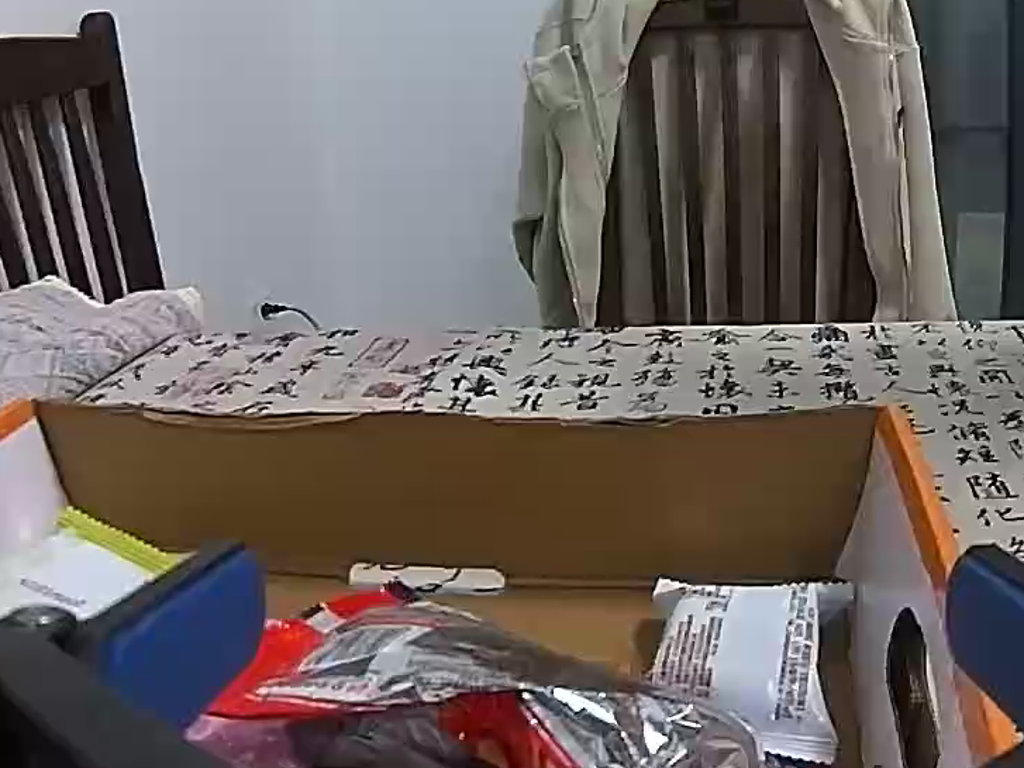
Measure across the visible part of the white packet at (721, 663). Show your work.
Real size ≈ 4.4 cm
Endpoints: (655, 657), (817, 672)
Size in pixels = √((817 − 655)² + (672 − 657)²) = 163 px
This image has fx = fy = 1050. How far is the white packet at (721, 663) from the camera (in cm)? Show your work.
Distance = focal length × real size ÷ size in pixels = 1050 × 4.4 ÷ 163 = 28.3 cm
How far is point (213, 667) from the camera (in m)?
0.112
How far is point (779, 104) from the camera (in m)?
1.313
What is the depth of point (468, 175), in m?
1.891
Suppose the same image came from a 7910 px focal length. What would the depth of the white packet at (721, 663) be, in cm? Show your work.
Distance = focal length × real size ÷ size in pixels = 7910 × 4.4 ÷ 163 = 213.5 cm
